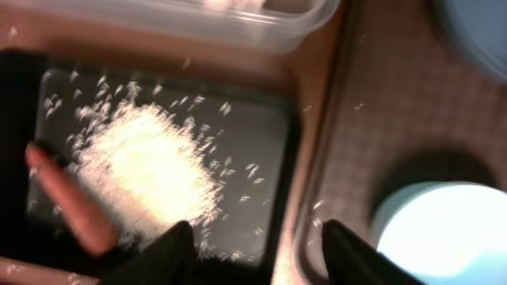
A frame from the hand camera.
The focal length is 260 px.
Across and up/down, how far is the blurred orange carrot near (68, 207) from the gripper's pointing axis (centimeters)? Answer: You'd move 17.5 cm to the left and 8.7 cm down.
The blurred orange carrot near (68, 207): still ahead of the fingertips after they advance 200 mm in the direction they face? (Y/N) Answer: N
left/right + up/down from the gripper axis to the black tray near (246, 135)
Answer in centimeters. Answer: Aligning the claw with the black tray near (246, 135) in the tool frame takes 0.8 cm to the left and 2.9 cm down.
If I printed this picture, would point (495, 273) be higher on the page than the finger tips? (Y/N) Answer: N.
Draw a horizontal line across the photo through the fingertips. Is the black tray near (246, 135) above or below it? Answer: The black tray near (246, 135) appears above the fingertips in the photo.
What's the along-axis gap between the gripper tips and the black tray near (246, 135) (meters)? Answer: About 0.152 m along the axis.
